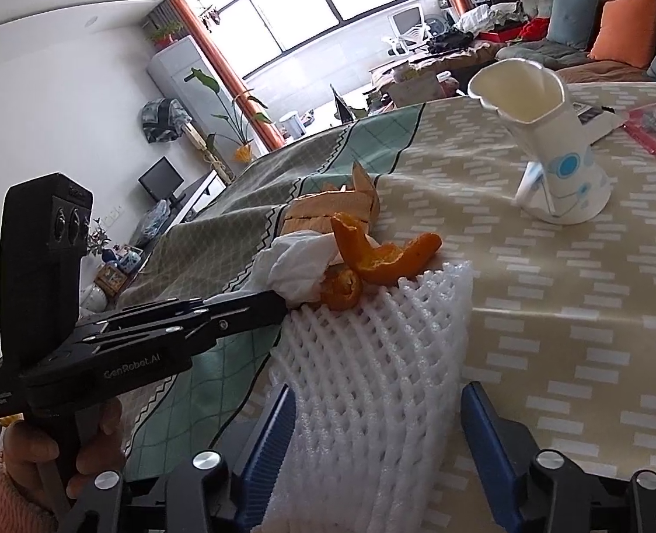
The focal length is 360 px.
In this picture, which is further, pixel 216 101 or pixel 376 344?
pixel 216 101

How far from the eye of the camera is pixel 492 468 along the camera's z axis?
0.233 ft

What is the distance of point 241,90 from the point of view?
3.381 metres

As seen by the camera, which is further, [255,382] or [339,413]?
[255,382]

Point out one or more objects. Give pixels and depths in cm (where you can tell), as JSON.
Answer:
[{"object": "white foam fruit net", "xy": [381, 393]}, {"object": "worktop", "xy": [643, 364], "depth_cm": 8.1}]

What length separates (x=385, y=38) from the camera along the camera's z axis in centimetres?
365.2

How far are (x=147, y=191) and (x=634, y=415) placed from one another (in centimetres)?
292.3

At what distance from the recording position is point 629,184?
0.458 feet

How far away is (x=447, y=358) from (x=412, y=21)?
4.339m

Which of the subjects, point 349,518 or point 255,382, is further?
point 255,382

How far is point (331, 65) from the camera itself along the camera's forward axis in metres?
4.291

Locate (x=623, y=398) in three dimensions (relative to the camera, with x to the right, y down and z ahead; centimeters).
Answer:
(9.3, 4.1, 8.0)

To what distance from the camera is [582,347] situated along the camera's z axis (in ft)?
0.325

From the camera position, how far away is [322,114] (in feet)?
13.601

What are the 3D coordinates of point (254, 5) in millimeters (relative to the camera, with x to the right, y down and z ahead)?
(-1128, -3568, 3875)

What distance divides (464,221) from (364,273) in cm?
6.8

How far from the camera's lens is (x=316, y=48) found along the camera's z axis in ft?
13.787

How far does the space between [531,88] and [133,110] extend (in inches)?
134.24
